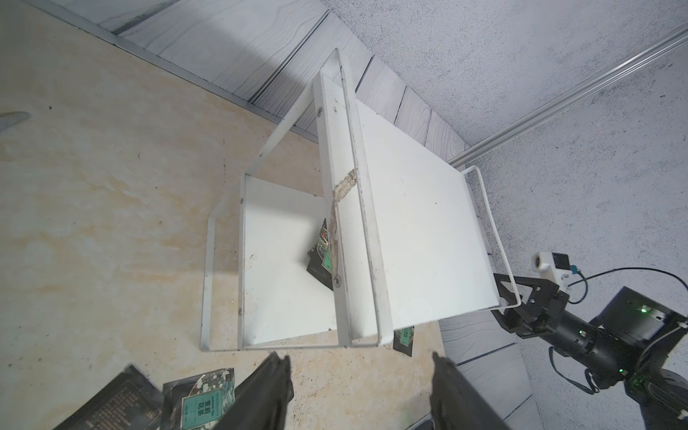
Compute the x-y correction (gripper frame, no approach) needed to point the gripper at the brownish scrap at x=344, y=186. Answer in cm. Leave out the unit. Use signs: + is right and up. (-0.6, 3.3)
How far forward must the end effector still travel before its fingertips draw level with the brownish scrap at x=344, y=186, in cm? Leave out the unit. 11.0
